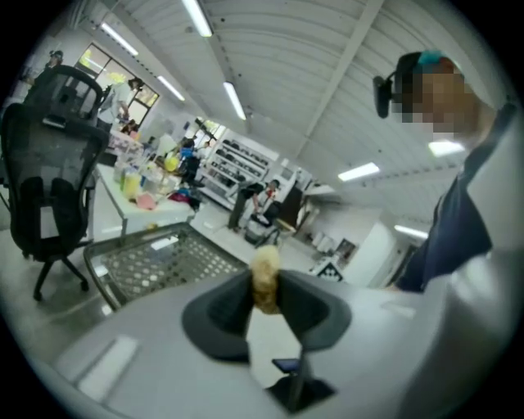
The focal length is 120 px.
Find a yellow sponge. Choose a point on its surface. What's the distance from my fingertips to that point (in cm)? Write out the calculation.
Where the fingertips would meet: at (271, 266), depth ≈ 11.0 cm
Yellow sponge: at (266, 269), depth ≈ 9.6 cm
Forward = object depth - fingertip depth = 9.6 - 11.0 = -1.4 cm
Right of the fingertips ≈ -0.5 cm
Down from the fingertips ≈ -0.4 cm
Total distance = √(forward² + right² + down²) = √((-1.4)² + (-0.5)² + (-0.4)²) = 1.5 cm
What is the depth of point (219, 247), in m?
0.734
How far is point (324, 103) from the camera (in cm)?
130.8
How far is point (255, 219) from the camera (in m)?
2.949
